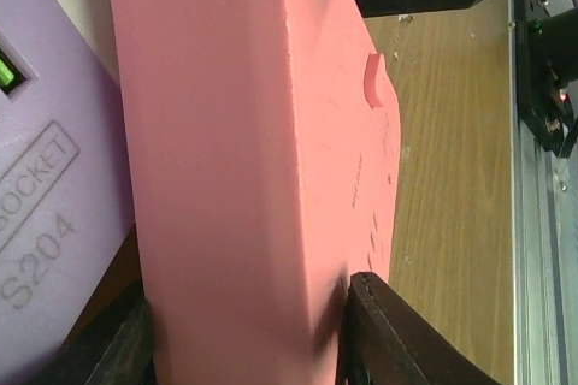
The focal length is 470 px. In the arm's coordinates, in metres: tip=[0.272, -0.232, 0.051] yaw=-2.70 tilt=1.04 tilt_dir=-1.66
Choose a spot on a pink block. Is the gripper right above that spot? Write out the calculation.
Pink block: at (243, 84)
Spot straight below the gripper: (256, 306)
Offset right in the image: about -0.026 m
Offset up in the image: about 0.029 m
Image right, in the arm's axes = (cos(yaw), sin(yaw)) = (cos(-2.70), sin(-2.70)) = (-0.904, -0.427)
Image up, in the arm's axes = (-sin(yaw), cos(yaw)) = (0.427, -0.904)
Move = offset right * image right + offset up * image up = -0.026 * (-0.904, -0.427) + 0.029 * (0.427, -0.904) = (0.036, -0.015) m
Goal = tip + move = (0.272, -0.232) + (0.036, -0.015) = (0.308, -0.247) m
Length of the move = sqrt(0.036^2 + (-0.015)^2) = 0.039 m
Lined up (within 0.02 m)? 0.039 >= 0.02, so no
